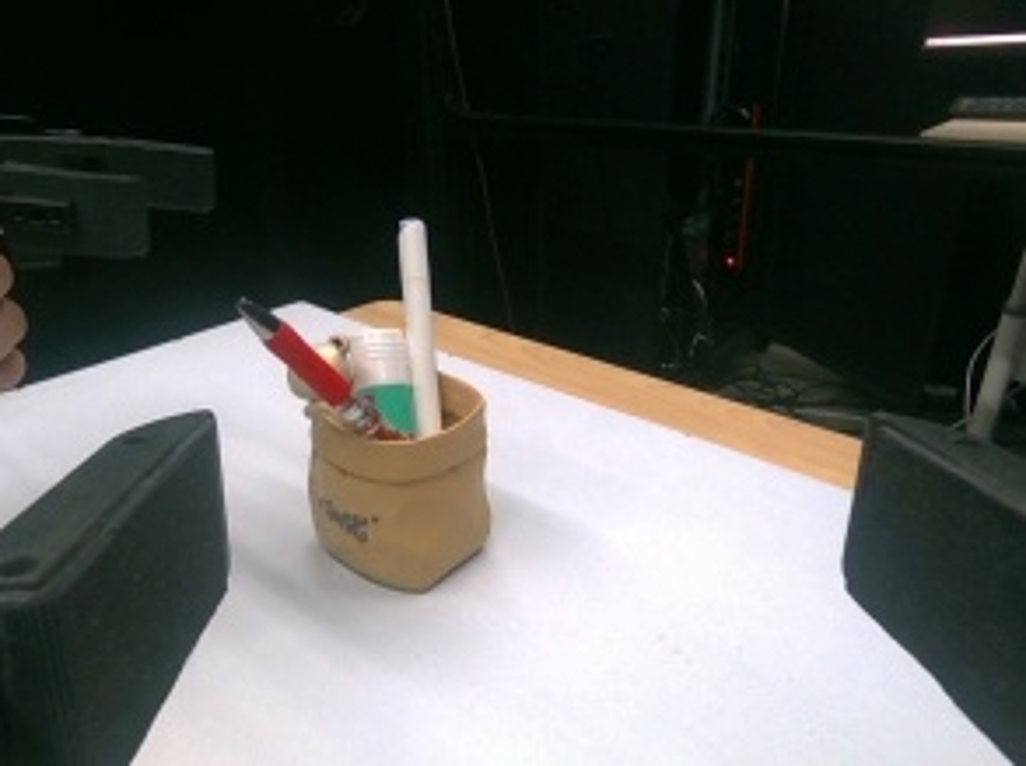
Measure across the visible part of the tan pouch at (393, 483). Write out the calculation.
Actual size ≈ 7.9 cm
Edge pixels: (309, 487), (484, 480)
Size in the image = √((484 − 309)² + (487 − 480)²) = 175 px
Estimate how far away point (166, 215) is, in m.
1.251
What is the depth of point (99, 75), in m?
1.131
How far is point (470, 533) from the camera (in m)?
0.342
